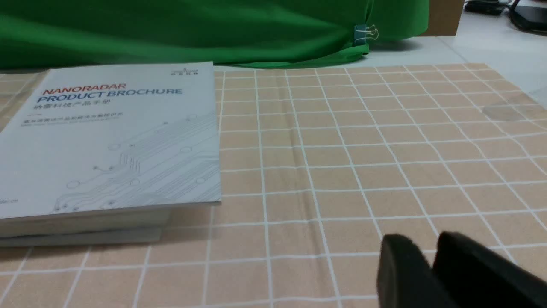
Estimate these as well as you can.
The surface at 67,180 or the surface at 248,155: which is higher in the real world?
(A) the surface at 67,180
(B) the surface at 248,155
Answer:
(A)
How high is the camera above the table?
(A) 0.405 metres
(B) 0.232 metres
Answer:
(B)
